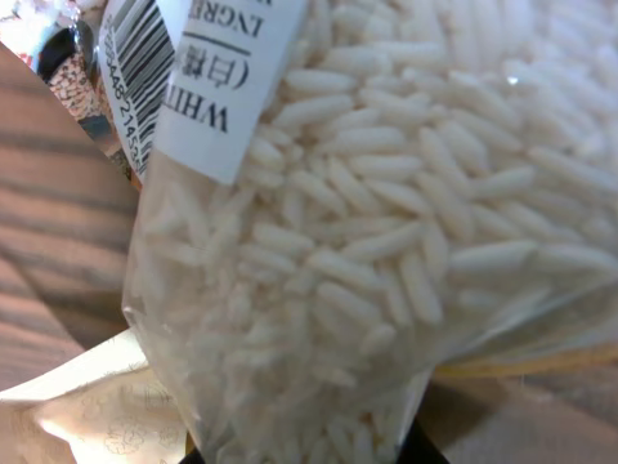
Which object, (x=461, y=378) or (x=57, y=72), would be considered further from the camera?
(x=461, y=378)

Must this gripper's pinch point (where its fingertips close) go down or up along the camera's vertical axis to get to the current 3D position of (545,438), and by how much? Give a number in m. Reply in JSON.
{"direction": "down", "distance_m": 0.021}

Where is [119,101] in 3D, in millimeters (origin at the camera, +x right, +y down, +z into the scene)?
(-36, -25, 78)

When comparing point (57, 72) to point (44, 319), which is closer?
point (57, 72)

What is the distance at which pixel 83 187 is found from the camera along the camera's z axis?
9.2cm

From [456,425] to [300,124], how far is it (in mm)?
91

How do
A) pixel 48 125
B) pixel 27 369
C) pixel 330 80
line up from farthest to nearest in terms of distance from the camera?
pixel 27 369 > pixel 48 125 > pixel 330 80

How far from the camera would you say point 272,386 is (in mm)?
70

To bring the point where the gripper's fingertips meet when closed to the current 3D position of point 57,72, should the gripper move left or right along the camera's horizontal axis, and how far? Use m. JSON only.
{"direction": "left", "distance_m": 0.046}

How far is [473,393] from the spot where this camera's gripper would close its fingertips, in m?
0.048

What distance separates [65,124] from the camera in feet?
0.288

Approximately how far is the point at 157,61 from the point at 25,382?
0.311 ft

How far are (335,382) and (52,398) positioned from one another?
8.5 centimetres

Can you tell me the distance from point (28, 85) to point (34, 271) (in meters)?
0.044

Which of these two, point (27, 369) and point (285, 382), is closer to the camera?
point (285, 382)

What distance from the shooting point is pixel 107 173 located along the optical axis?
0.299 ft

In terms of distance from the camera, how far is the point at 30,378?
110mm

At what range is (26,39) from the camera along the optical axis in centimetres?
8.0

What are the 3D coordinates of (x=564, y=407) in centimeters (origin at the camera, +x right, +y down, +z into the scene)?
(6.5, 4.5, 10.9)

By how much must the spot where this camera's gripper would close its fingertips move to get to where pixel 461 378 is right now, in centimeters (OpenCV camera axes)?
(4.2, 0.3, 1.0)

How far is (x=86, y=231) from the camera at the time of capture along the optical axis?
3.78 inches

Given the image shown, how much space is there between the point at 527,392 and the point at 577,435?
0.066 feet

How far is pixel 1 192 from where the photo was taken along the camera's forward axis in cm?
9.3

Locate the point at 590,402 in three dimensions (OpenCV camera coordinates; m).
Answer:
(0.072, 0.043, 0.108)

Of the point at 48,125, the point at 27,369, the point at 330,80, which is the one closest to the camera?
the point at 330,80

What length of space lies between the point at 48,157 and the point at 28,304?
1.54 inches

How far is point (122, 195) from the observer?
93 mm
